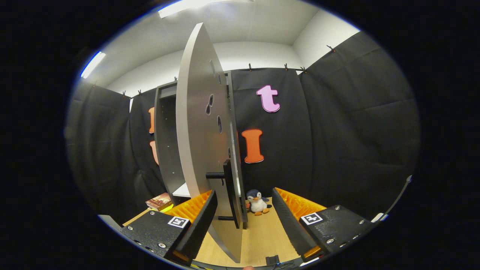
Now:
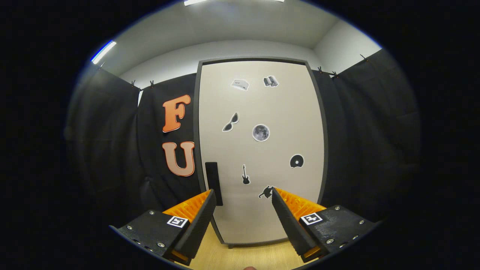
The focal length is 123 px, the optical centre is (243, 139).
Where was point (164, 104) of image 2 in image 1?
[149, 110]
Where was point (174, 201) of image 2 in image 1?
[161, 189]
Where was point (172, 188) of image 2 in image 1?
[159, 178]
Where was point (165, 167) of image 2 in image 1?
[153, 161]
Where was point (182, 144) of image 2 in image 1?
hidden
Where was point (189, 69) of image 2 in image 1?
[169, 77]
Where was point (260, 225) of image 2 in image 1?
hidden
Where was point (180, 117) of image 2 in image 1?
hidden
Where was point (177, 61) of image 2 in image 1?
[160, 69]
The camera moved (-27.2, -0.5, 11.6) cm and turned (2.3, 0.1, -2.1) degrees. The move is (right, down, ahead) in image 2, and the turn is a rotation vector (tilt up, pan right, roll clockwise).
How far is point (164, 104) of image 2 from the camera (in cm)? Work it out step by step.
Match in image 1: (149, 110)
Lens distortion: too large to triangulate
Depth by eye ≈ 85.0 cm
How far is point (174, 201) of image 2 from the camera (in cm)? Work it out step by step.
Match in image 1: (161, 189)
Lens distortion: too large to triangulate
Depth by eye ≈ 81.8 cm
